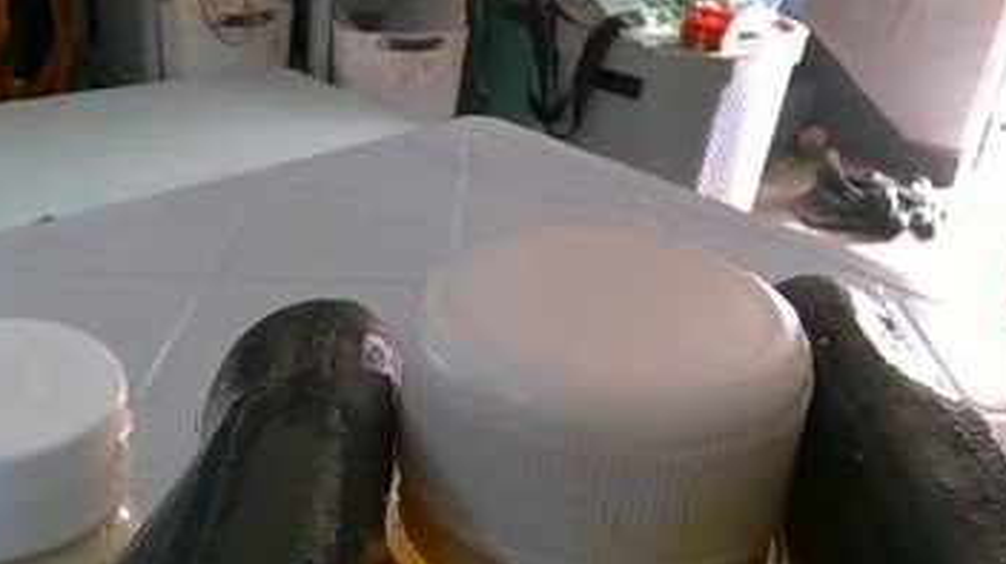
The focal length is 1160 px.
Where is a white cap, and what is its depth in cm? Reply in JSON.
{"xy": [603, 379], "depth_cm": 7.2}
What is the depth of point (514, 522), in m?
0.07
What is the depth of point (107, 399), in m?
0.17
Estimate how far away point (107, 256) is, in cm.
51.9
